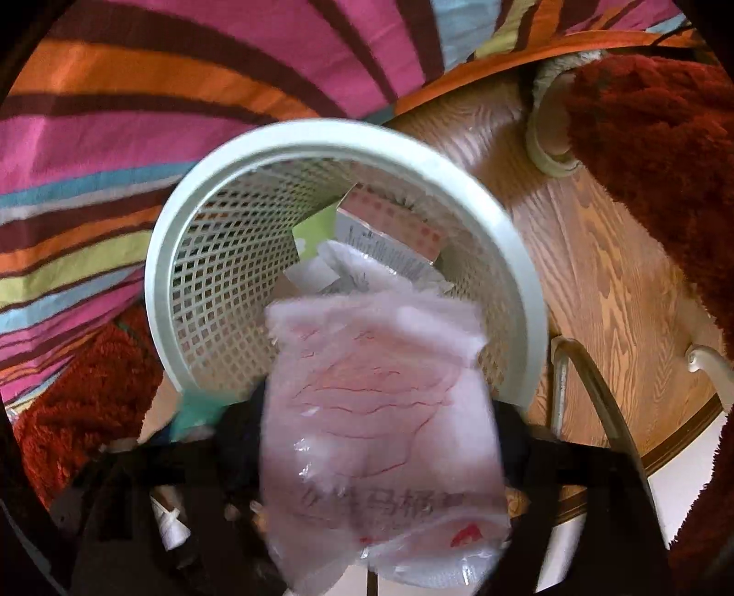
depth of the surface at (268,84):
86 mm
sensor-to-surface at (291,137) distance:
97 mm
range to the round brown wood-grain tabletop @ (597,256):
292 mm
